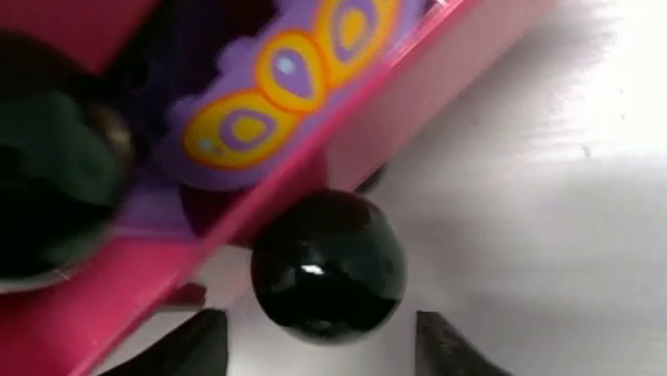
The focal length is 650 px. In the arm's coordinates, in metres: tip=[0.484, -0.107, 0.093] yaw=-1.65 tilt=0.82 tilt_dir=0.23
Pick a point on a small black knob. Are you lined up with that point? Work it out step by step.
Small black knob: pixel (326, 266)
Spot straight below the gripper: (396, 277)
Error right in the image ≈ 0.011 m, after correcting for the viewing angle (in raw pixels, the point is left of the landing spot)
Error up in the image ≈ 0.017 m
Image right, in the arm's axes = (cos(yaw), sin(yaw)) = (cos(-1.65), sin(-1.65)) = (-0.079, -0.997)
Image up, in the arm's axes = (-sin(yaw), cos(yaw)) = (0.997, -0.079)
Move = error right × image right + error up × image up = 0.011 × (-0.079, -0.997) + 0.017 × (0.997, -0.079) = (0.016, -0.012) m
Target = tip + move = (0.484, -0.107) + (0.016, -0.012) = (0.500, -0.119) m
Length of the move = √(0.016² + (-0.012)²) = 0.02000 m
Lined up (within 0.02 m)? 0.02000 ≥ 0.02, so no
